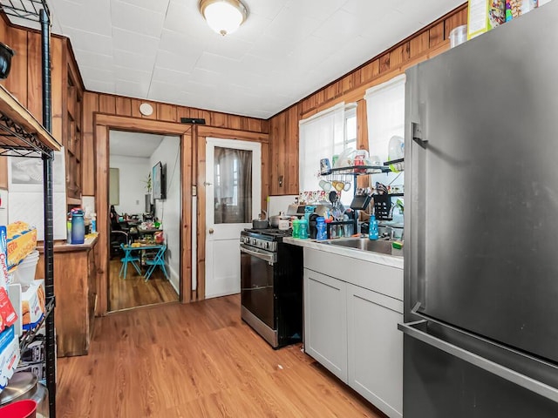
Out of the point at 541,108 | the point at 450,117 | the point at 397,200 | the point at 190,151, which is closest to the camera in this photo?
the point at 541,108

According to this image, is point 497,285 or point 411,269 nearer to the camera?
point 497,285

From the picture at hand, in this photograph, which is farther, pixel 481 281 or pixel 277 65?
pixel 277 65

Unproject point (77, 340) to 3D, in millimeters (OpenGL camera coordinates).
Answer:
(-1611, -1048, -2375)

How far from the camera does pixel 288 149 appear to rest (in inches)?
150

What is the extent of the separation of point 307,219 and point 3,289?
2.09 metres

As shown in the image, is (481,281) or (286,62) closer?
(481,281)

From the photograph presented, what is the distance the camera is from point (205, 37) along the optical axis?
222 centimetres

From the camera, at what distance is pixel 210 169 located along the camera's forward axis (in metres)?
3.89

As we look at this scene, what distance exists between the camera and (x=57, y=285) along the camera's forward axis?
2.29m

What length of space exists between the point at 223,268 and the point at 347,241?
7.20 feet

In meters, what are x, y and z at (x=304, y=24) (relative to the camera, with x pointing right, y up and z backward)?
(0.18, 1.27, -2.06)

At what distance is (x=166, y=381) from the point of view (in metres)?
2.05

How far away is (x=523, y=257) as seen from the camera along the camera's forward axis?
930 mm

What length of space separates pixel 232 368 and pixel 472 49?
2.34 metres

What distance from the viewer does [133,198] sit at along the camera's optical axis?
779 cm

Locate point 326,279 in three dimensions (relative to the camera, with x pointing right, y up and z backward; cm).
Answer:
(32, -48, -202)

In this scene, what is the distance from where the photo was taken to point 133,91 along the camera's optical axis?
3.25 metres

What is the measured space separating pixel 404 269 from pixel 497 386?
1.65ft

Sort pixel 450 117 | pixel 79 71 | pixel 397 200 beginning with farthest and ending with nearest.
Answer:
pixel 79 71 > pixel 397 200 > pixel 450 117

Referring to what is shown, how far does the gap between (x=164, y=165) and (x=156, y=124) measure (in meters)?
1.98

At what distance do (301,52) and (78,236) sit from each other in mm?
2324

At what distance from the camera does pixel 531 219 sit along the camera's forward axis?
915mm
